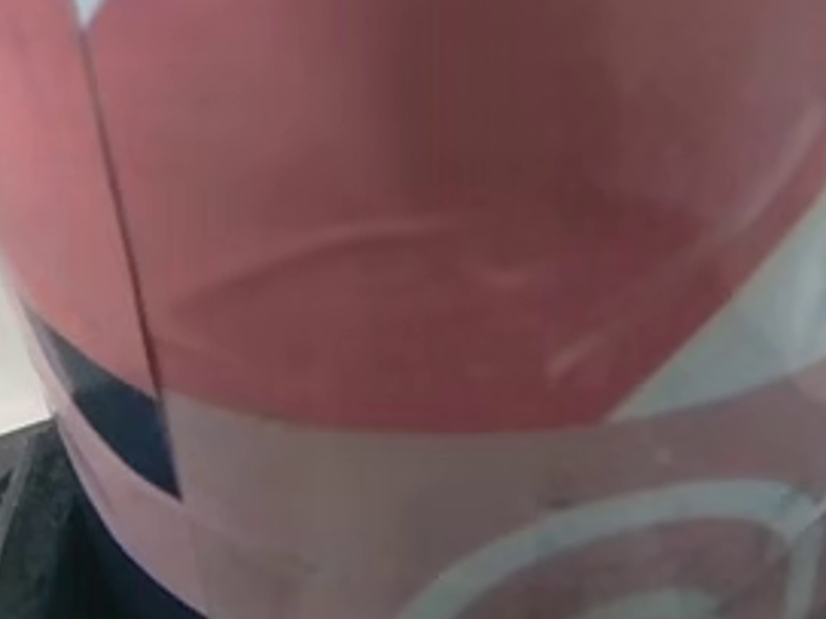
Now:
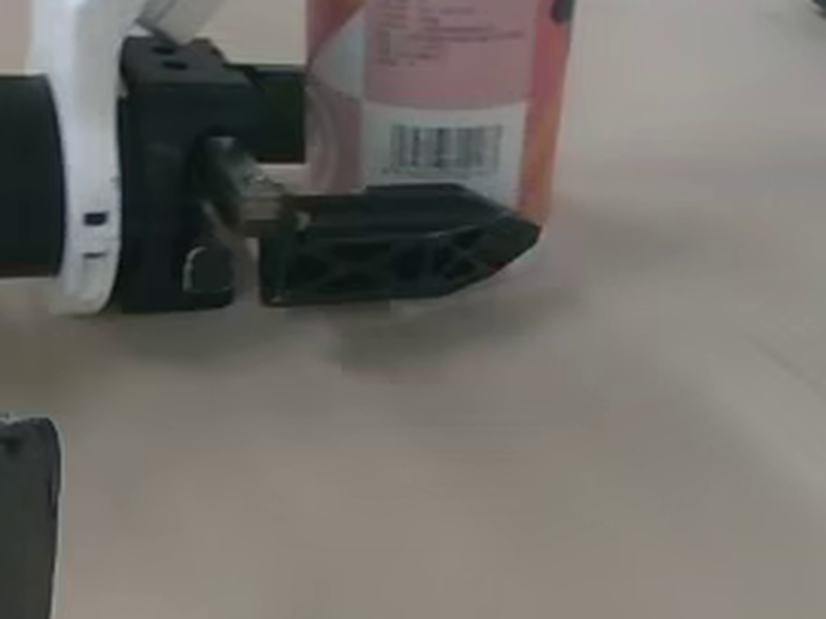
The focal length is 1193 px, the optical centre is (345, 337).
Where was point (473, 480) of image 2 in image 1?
hidden
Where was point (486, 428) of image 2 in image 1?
hidden
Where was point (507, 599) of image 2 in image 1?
hidden
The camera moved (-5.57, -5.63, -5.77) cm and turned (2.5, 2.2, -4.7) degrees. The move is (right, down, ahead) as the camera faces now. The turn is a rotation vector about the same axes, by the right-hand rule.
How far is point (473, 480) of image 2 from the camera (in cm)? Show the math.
In image 1: hidden, so can't triangulate
Estimated depth ~ 24.6 cm
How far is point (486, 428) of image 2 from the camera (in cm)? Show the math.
In image 1: hidden, so can't triangulate
Estimated depth ~ 26.0 cm
